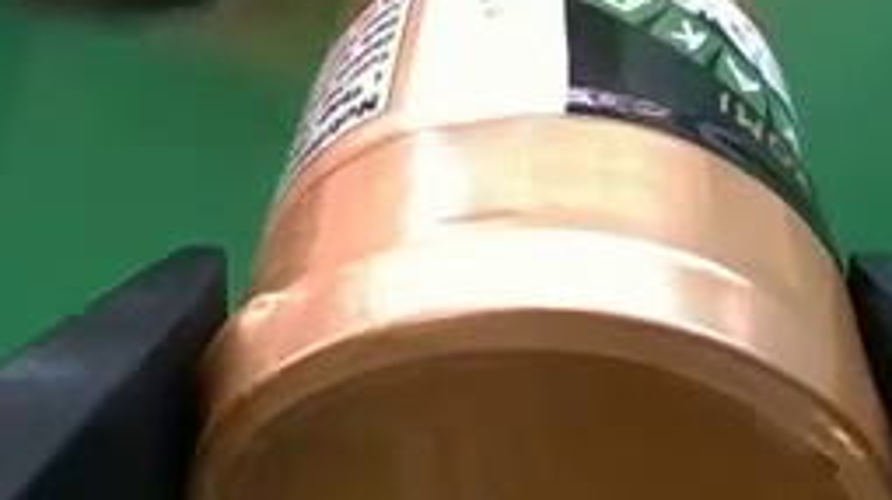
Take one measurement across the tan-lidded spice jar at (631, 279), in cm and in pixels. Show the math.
Actual span ≈ 4.9 cm
Edges: (253, 279), (844, 279)
Apparent span = 844 − 253 = 591 px
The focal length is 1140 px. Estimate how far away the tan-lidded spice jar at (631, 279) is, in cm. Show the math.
Depth = focal length × actual span ÷ apparent span = 1140 × 4.9 ÷ 591 = 9.5 cm
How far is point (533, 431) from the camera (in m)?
0.09
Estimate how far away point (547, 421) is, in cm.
8.8
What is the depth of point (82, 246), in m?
0.26
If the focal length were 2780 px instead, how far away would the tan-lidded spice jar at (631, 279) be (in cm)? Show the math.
Depth = focal length × actual span ÷ apparent span = 2780 × 4.9 ÷ 591 = 23.0 cm
